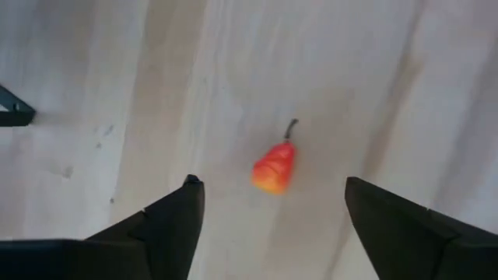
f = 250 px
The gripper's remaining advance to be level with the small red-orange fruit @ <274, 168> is 2.0 inches.
